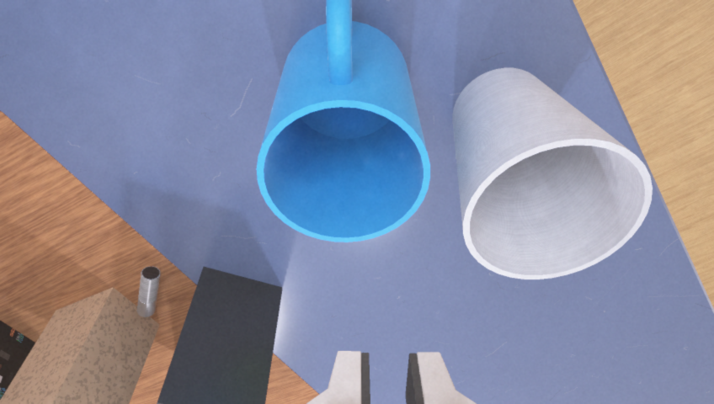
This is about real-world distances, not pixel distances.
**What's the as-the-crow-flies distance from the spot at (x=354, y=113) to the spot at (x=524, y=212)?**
about 11.7 cm

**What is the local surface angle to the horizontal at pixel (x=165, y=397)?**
about 90 deg

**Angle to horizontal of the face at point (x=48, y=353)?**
about 90 deg

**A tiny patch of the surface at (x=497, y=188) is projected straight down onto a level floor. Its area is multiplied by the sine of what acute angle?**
about 7 deg

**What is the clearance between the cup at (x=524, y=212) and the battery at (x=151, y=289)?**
about 25.2 cm

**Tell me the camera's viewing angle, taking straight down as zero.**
about 39 deg

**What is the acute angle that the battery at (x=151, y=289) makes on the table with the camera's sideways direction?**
about 70 deg

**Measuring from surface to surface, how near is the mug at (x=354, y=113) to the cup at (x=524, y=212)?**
about 1.9 cm

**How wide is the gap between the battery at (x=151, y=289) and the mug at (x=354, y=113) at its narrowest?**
about 18.0 cm

